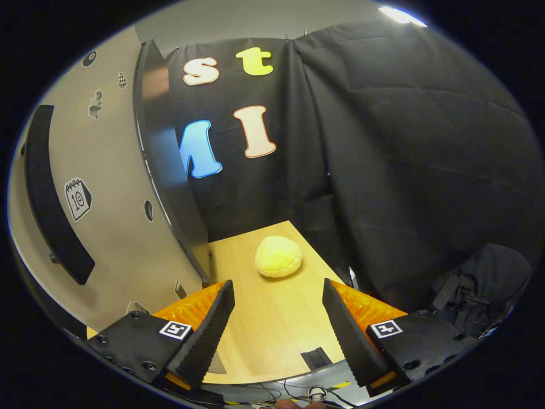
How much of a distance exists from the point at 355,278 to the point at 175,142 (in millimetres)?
1097

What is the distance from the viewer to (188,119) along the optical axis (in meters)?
0.703

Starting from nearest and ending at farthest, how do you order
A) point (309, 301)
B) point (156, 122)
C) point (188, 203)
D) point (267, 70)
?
point (156, 122), point (309, 301), point (188, 203), point (267, 70)

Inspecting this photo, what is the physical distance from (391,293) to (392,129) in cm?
87.2

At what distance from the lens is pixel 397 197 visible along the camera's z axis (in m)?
0.600

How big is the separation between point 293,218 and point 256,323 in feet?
2.332

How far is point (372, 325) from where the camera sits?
0.205 feet

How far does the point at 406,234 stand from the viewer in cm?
60.0

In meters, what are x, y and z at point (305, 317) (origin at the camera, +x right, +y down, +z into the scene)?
(0.081, 0.323, 0.376)

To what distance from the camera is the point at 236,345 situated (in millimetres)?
312

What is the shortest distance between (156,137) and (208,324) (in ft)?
1.353

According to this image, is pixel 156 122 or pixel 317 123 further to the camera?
pixel 317 123

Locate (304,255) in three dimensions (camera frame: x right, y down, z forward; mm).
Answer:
(116, 212, 633)

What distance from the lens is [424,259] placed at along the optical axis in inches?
21.21

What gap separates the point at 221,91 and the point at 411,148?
35.19 inches

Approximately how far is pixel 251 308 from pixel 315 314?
178mm

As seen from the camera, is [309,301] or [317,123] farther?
[317,123]

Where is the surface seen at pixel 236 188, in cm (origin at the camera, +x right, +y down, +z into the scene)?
(-17.7, -8.7, 88.4)

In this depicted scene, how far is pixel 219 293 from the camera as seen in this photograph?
0.117 meters

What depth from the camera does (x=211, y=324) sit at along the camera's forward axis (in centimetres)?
8.0

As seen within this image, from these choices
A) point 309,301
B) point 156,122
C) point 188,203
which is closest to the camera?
point 156,122

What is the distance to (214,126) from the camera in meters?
0.765

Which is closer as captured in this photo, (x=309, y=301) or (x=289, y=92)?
(x=309, y=301)
